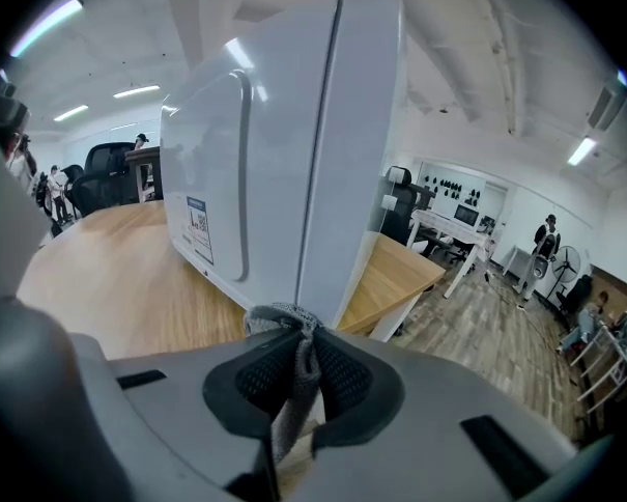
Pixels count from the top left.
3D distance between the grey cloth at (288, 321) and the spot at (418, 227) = 82.5 in
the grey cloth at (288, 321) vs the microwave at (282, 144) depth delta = 1.4 in
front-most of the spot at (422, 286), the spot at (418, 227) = The spot at (422, 286)
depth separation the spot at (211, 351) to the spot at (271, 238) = 1.7 in
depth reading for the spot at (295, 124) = 2.4 in
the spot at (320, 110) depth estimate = 2.5 in
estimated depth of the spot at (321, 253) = 3.7 in
